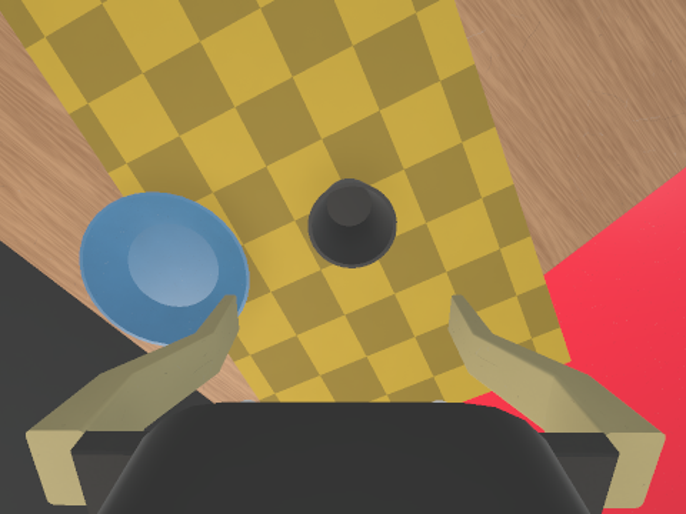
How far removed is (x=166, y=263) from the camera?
39.4 centimetres

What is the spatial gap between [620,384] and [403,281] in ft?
3.781

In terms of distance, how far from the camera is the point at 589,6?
1.084 feet

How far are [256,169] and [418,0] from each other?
0.189 meters

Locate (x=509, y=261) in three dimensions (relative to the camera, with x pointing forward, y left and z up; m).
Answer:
(0.405, -0.162, -0.005)

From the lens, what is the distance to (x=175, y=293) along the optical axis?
15.93 inches

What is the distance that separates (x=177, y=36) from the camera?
1.085 ft

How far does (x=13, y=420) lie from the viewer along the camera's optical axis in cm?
52.5

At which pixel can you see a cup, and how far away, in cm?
(352, 224), 38.4 cm

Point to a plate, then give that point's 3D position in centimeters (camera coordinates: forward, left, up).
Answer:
[160, 266], at (39.4, 17.5, -0.9)

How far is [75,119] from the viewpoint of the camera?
0.351 meters

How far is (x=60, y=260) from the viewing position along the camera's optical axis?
15.56 inches

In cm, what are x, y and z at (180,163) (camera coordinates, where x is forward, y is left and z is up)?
(36.5, 14.4, 8.3)

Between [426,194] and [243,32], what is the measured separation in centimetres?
20.5

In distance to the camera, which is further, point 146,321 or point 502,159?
point 146,321

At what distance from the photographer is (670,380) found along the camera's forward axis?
3.973ft

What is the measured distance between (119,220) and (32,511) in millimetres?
381
